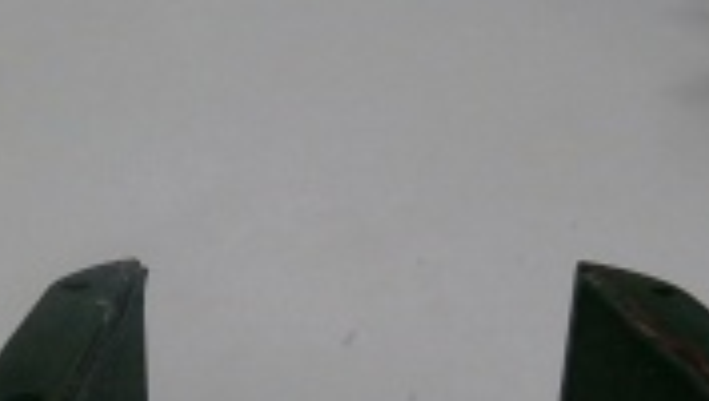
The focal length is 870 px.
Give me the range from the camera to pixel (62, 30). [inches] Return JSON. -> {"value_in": 11.6}
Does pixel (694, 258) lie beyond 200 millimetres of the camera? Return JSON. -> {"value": true}
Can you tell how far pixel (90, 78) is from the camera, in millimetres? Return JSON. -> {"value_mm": 278}
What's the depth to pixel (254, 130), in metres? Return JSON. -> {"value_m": 0.274}
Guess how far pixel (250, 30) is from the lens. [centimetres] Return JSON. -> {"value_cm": 31.5}
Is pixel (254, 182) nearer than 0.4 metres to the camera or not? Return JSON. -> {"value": true}
